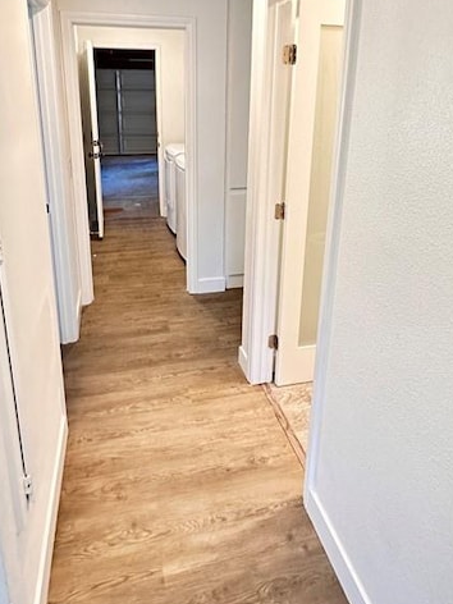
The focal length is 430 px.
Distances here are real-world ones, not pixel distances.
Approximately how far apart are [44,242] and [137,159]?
8067 millimetres

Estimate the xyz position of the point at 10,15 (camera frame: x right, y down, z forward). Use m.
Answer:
(-0.64, -0.85, 1.11)

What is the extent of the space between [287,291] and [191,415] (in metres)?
0.78

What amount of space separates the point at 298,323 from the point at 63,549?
1.37m

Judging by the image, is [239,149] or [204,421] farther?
[239,149]

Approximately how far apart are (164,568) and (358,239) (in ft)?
4.24

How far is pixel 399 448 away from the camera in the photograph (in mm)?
1213

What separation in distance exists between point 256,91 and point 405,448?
5.27 feet

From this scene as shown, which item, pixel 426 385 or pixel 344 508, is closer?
pixel 426 385

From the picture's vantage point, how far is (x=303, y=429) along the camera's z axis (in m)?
2.25

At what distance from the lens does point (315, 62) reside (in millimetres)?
1704

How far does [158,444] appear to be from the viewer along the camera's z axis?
84.2 inches

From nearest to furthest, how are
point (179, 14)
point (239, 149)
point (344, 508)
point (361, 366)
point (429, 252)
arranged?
point (429, 252) < point (361, 366) < point (344, 508) < point (179, 14) < point (239, 149)

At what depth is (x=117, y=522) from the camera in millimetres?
1819

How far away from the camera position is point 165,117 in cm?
508

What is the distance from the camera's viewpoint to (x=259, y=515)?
73.7 inches

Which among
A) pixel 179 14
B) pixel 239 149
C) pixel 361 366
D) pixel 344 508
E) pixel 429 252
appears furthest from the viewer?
pixel 239 149

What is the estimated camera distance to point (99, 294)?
11.1 feet

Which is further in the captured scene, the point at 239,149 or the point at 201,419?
the point at 239,149

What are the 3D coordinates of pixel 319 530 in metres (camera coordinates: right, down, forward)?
(0.34, 0.79, 1.78)

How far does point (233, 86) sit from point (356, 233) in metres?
2.04

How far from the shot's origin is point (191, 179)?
3043 mm

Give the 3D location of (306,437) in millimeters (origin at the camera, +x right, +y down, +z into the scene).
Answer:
(380, 596, 2223)
